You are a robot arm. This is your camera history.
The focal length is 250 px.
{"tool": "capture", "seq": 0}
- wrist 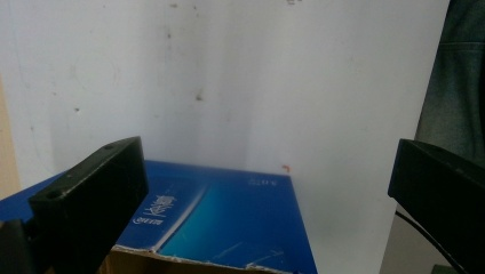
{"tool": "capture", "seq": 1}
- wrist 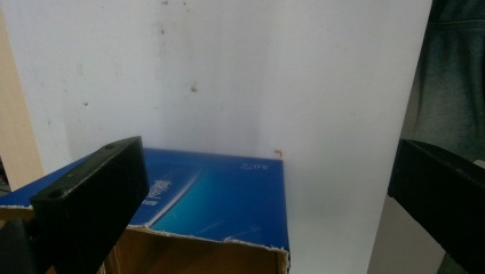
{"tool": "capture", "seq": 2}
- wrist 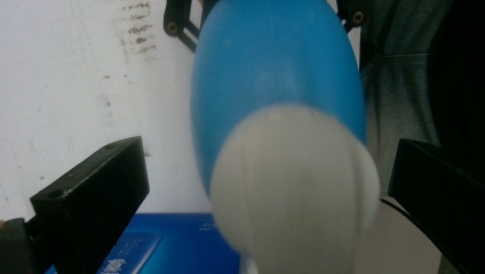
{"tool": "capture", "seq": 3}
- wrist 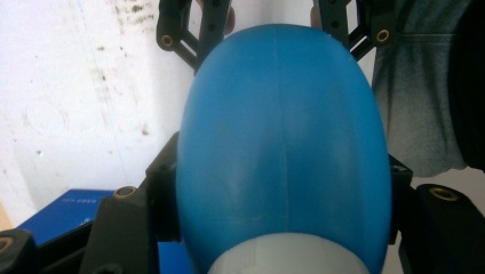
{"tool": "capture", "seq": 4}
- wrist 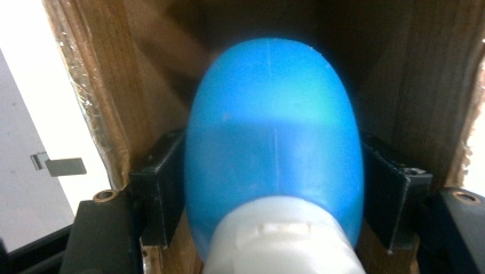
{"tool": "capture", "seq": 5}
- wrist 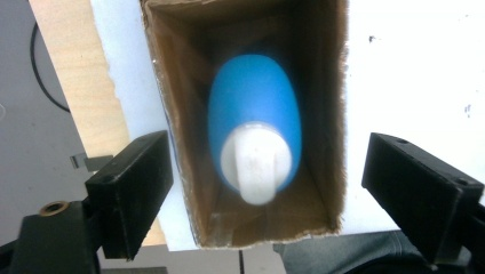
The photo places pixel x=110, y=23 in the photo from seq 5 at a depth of 28.2 cm.
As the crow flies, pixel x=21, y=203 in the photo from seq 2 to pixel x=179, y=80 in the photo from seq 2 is 29.3 cm.
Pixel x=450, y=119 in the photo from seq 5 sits 29.3 cm from the camera.
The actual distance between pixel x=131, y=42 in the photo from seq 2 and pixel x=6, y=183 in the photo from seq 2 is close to 26.9 cm.
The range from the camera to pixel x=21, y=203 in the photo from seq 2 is 34.6 cm.
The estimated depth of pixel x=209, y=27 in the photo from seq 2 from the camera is 11.5 cm.
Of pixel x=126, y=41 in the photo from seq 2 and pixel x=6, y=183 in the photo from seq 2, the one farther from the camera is pixel x=6, y=183 in the photo from seq 2.
